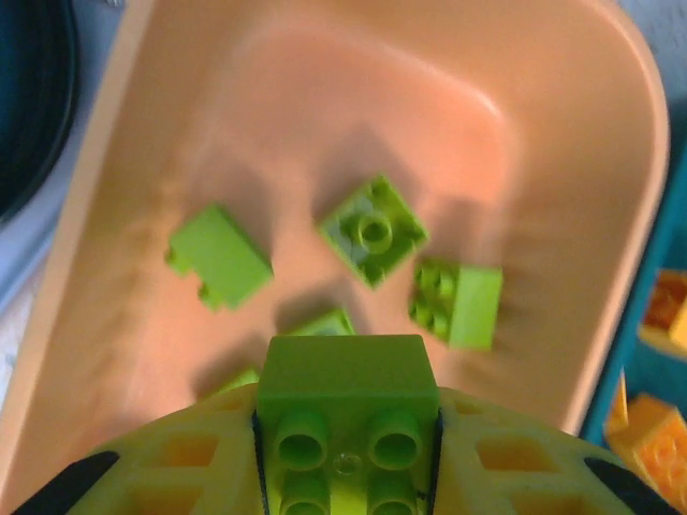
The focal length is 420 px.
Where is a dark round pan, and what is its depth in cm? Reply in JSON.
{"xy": [39, 48], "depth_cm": 13.1}
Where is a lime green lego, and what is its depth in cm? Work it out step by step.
Location: (210, 246)
Edges: (185, 224), (249, 296)
Apparent size = √((249 - 185)² + (296 - 224)²) = 96 px
True size ≈ 3.1 cm
Depth = focal length × true size / apparent size = 420 × 3.1 / 96 = 13.6 cm
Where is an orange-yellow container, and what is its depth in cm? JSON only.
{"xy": [511, 115], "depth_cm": 18.0}
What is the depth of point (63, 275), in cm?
9.8
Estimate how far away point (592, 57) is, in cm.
14.2
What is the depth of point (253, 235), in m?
0.17
